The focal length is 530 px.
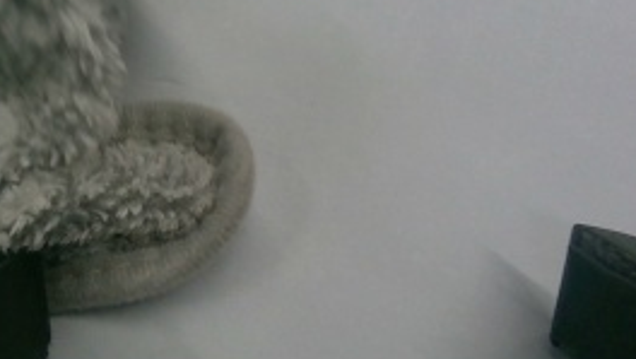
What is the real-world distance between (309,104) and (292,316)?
0.05 m

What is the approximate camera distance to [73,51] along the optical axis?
7.2 centimetres

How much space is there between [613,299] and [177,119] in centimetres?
7.6

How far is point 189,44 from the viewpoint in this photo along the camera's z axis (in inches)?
5.07

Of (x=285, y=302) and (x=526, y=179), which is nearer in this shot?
(x=285, y=302)

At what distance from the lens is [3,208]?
6.9cm

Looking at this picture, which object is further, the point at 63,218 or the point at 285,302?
the point at 285,302

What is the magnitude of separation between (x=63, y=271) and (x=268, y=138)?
0.177ft

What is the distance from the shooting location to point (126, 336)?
92mm

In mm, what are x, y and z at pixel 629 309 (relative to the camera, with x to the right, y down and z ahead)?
(42, 18, 75)

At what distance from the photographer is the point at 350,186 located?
0.12m

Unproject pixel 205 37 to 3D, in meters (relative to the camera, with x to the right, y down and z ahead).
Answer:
(-0.028, -0.036, 0.131)

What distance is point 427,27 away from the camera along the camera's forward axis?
141 mm

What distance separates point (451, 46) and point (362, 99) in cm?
3.0

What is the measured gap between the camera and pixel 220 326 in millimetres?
96

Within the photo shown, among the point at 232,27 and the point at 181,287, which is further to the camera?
the point at 232,27

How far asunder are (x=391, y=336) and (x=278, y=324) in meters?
0.02

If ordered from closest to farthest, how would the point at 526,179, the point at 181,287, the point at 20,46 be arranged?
the point at 20,46 → the point at 181,287 → the point at 526,179

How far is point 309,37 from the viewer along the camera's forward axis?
135 mm

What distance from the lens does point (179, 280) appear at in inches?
3.57

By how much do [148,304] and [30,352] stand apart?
0.075 ft

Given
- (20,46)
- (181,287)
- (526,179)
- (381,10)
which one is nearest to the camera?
(20,46)

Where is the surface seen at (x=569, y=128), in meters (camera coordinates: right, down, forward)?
(0.058, -0.012, 0.131)
